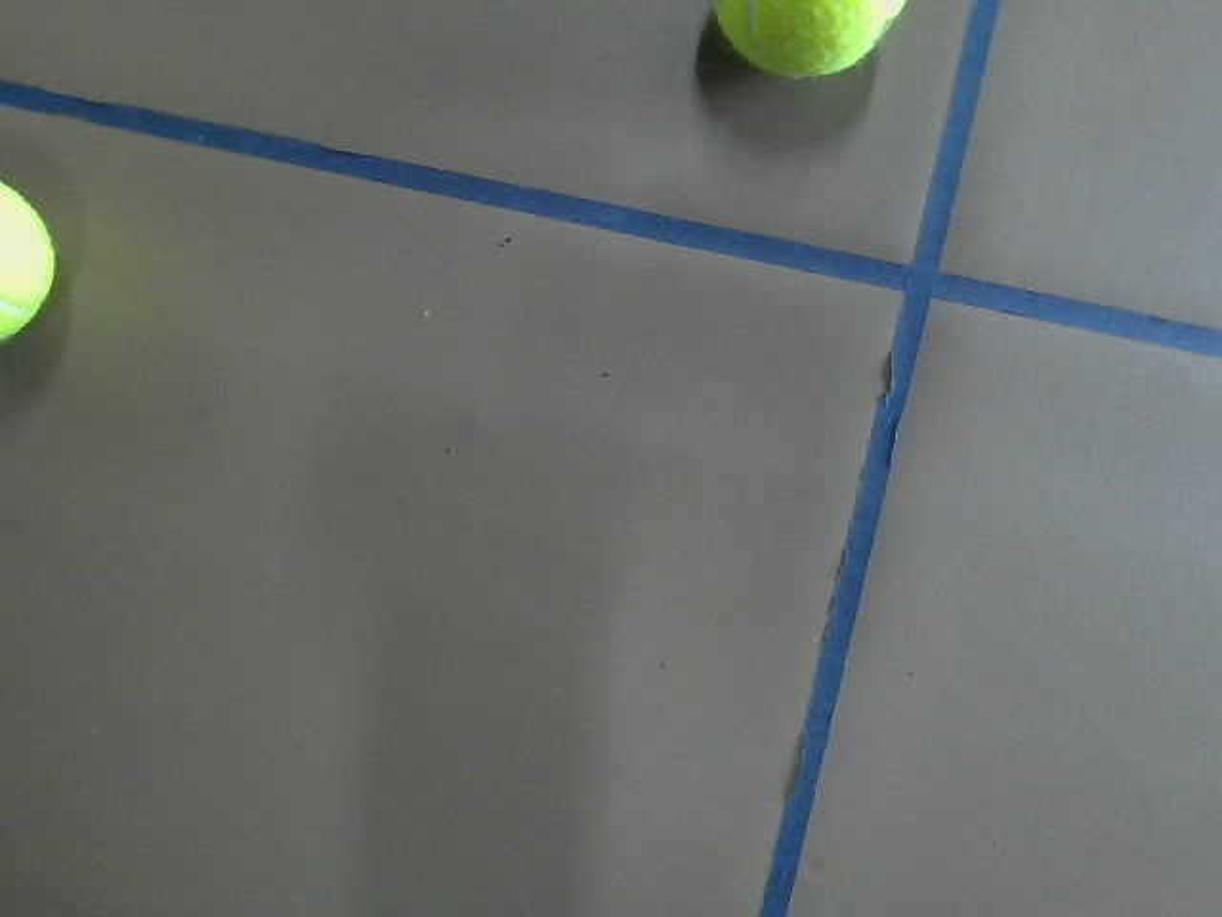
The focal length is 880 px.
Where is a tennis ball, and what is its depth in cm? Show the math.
Position in the image: (795, 39)
Edges: (728, 39), (879, 39)
Size in pixels = 879 - 728 = 151 px
Actual size ≈ 5.1 cm
Distance from the camera = focal length × actual size / size in pixels = 880 × 5.1 / 151 = 29.7 cm
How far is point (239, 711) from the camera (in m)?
0.354
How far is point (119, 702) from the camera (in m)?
0.357
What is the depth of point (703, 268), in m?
0.341
